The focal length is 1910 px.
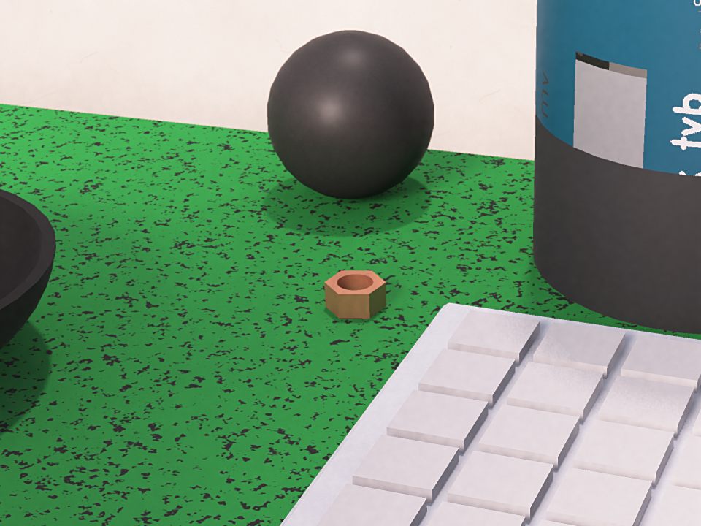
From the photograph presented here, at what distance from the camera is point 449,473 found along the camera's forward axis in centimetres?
36.6

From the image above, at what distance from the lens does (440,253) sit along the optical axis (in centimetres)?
49.0

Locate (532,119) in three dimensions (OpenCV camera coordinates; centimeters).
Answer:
(8.8, -6.9, 92.1)

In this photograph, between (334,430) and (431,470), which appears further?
(334,430)

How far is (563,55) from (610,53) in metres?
0.016

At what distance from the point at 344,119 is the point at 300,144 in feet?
0.048

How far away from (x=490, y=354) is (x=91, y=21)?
613mm

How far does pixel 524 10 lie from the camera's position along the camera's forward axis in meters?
0.900

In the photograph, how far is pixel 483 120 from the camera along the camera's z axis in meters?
0.930

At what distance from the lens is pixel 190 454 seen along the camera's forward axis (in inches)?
15.89

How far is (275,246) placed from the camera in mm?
497

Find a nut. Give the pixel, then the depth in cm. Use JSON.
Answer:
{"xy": [355, 294], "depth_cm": 45.5}

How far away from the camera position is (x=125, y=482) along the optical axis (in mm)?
394

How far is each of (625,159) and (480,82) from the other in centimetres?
49.1

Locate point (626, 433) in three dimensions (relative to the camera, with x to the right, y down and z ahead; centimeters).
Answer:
(5.4, 3.3, 37.4)

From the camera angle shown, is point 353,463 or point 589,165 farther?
point 589,165

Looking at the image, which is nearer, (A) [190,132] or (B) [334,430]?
(B) [334,430]

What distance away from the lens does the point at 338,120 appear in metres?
0.495
